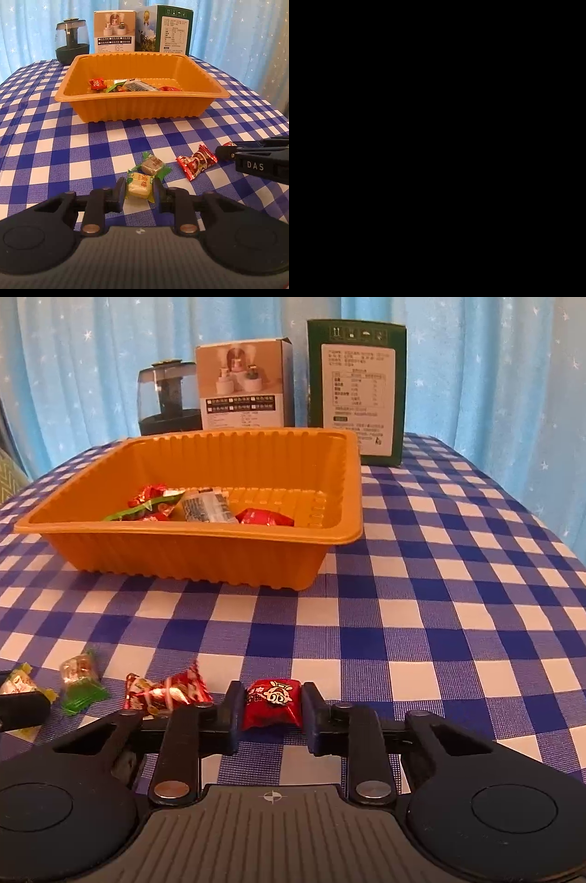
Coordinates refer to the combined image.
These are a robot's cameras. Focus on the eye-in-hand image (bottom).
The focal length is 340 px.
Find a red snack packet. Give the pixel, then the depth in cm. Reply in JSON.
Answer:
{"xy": [272, 701], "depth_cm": 13.2}

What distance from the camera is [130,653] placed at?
195mm

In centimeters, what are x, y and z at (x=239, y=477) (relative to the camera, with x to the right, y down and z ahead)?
(-5.7, -12.4, 36.3)

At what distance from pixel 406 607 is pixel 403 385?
318 mm

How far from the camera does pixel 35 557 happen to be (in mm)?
292

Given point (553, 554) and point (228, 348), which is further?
point (228, 348)

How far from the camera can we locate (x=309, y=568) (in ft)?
0.723

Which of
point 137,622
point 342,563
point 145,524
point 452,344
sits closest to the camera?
point 145,524

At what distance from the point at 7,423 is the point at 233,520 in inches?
57.03

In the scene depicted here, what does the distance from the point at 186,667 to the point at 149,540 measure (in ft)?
0.289

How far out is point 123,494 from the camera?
1.123 feet

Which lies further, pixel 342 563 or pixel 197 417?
pixel 197 417

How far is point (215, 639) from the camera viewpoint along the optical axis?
0.678 ft

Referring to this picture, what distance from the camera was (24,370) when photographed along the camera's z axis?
796 mm

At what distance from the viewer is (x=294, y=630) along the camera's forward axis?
0.213 meters

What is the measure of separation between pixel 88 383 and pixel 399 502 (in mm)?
1016

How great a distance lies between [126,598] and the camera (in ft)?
0.775

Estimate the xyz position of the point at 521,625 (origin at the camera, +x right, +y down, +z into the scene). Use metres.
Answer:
(0.166, 0.023, 0.210)
